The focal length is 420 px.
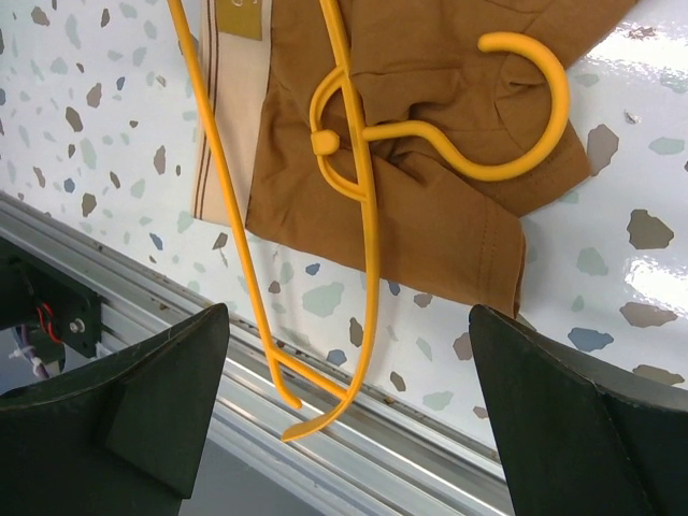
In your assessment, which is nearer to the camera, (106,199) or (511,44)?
(511,44)

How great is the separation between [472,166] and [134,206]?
0.259m

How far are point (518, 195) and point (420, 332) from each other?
0.094 meters

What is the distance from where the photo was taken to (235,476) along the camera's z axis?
1.173 feet

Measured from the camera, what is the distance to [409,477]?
0.904 feet

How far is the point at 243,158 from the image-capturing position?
9.70 inches

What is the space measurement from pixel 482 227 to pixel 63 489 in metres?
0.160

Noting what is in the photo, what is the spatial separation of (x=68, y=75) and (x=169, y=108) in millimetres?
106

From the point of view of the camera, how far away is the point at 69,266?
382 millimetres

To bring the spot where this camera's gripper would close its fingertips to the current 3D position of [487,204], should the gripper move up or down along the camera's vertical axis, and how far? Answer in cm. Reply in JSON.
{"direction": "up", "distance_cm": 4.4}

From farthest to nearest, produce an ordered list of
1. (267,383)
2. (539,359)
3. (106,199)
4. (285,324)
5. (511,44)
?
(106,199) > (267,383) > (285,324) > (511,44) > (539,359)

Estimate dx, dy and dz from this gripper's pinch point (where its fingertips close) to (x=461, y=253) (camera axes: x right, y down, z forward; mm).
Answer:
(50, -23, 39)

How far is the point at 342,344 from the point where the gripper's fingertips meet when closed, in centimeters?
12.5

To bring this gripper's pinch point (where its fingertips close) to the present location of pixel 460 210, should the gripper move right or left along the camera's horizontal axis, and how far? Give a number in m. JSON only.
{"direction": "right", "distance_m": 0.048}

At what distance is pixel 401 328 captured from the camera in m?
0.248

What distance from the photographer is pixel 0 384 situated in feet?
1.736

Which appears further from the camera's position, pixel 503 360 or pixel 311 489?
pixel 311 489

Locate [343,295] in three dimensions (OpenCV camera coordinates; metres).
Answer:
(-0.006, 0.019, 0.259)

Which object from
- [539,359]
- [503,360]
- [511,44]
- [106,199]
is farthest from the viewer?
[106,199]

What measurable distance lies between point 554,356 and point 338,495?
265mm

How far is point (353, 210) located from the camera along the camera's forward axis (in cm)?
23.4

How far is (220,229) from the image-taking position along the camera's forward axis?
28.9 cm

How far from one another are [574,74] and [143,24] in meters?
0.257

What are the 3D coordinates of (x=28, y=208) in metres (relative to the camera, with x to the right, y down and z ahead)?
(-0.304, -0.053, 0.391)

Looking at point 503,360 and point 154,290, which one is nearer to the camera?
point 503,360

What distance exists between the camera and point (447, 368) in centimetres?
24.2

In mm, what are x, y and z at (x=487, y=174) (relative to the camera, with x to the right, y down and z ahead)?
(59, -39, 185)
